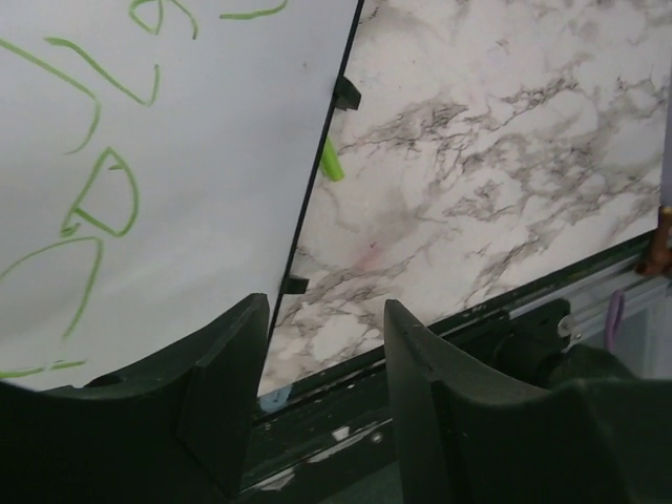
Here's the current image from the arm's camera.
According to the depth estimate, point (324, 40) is 28.6 centimetres from the camera.
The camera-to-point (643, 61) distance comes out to 45.4 centimetres.
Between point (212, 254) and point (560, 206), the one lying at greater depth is point (560, 206).
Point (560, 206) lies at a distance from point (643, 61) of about 18.3 centimetres.
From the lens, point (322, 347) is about 39.0 centimetres away.
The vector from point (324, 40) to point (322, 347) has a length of 25.9 centimetres.
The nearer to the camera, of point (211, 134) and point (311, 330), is point (211, 134).
